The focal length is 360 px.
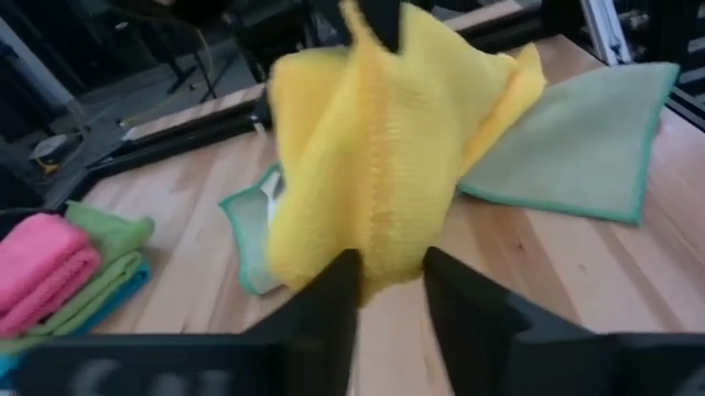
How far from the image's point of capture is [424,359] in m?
0.21

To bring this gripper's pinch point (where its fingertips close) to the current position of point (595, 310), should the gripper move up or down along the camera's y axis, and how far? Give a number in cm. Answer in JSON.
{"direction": "down", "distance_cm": 4.3}

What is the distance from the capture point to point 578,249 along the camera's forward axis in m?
0.23

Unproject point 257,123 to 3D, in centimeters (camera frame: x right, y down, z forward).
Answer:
(-14.4, -11.3, 52.0)

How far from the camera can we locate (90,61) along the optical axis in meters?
2.97

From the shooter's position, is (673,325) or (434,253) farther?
(673,325)

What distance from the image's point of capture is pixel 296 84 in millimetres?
113

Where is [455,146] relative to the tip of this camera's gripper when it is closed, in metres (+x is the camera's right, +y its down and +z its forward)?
(0.021, -0.036, 0.001)

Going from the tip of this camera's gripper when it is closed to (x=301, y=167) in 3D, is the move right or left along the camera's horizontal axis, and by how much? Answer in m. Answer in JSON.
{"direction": "left", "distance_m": 0.026}

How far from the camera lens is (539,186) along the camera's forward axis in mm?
274

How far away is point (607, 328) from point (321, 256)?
178 millimetres

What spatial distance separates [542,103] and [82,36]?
12.192ft

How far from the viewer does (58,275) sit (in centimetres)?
29.8

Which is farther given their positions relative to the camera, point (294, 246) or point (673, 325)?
point (673, 325)

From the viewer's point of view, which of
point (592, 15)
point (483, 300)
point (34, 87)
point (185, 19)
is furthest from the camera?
point (34, 87)

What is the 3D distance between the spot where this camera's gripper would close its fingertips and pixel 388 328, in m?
0.14

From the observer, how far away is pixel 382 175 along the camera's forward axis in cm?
9.7

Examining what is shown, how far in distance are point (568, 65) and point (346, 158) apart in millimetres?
405

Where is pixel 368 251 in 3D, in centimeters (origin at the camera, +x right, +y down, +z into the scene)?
(0.4, 1.4, 10.1)

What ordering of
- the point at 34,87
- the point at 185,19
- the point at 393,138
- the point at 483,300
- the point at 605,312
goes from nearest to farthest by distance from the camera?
the point at 483,300
the point at 393,138
the point at 185,19
the point at 605,312
the point at 34,87

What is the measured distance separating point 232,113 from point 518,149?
1.418 ft

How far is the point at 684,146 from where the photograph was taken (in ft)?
0.86

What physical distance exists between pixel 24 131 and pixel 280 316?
3.69 metres

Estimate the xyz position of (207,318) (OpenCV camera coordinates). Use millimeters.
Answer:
(-121, 96, 291)

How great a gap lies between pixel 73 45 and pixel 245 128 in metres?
3.40

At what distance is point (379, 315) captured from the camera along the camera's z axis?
0.24 m

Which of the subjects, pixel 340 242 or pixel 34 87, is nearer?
pixel 340 242
